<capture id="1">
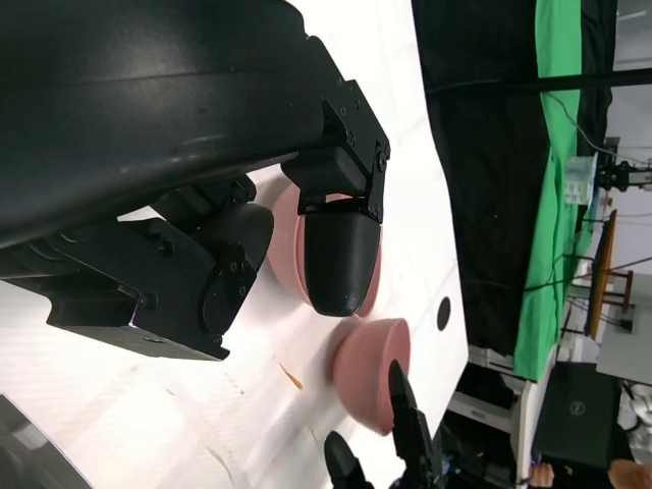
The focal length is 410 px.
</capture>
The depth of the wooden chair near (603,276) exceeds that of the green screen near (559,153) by 31.1 cm.
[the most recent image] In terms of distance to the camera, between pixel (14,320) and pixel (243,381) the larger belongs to pixel (243,381).
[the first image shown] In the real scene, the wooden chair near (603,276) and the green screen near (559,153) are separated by 51.2 cm, point to point.
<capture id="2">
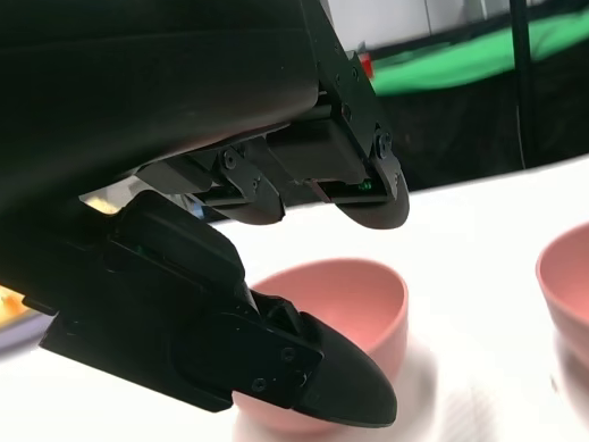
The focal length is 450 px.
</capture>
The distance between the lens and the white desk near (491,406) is 22.4 cm.
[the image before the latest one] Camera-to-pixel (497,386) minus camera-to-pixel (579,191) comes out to 115.5 cm.
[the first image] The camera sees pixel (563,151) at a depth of 83.4 cm.
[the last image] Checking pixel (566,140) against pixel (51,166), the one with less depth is pixel (51,166).
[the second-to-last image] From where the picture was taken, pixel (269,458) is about 37.4 cm away.
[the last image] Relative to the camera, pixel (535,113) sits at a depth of 69.0 cm.
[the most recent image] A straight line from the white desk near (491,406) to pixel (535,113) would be 60.7 cm long.
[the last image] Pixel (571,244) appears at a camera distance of 22.8 cm.
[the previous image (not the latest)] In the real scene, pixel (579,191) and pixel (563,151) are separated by 15.7 cm, point to point.
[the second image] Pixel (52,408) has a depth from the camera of 33.6 cm.
